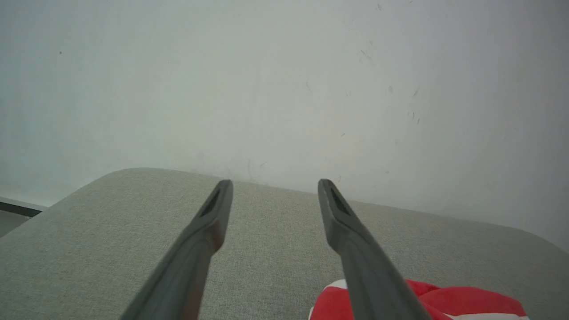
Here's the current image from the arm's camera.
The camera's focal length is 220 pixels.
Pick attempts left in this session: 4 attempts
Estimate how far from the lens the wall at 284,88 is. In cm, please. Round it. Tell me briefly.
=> Close to 55 cm.
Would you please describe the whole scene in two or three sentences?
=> Two dark gripper fingers reach over a broad grey-green surface with rounded far corners. A red and white item that looks like cloth lies at the lower right, partly hidden by the right finger. A plain, pale wall with some small marks fills the background.
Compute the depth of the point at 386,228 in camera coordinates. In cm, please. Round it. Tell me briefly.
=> Around 40 cm.
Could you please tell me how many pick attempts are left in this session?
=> 4 attempts
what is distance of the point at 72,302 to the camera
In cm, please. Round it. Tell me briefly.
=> It's about 20 cm away.
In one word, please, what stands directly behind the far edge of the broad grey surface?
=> Wall
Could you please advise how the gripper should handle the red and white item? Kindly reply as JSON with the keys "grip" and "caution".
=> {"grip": "Approach from above and pinch a raised fold gently between both fingers", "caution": "It looks soft, so lift slowly and avoid dragging the surface beneath it"}
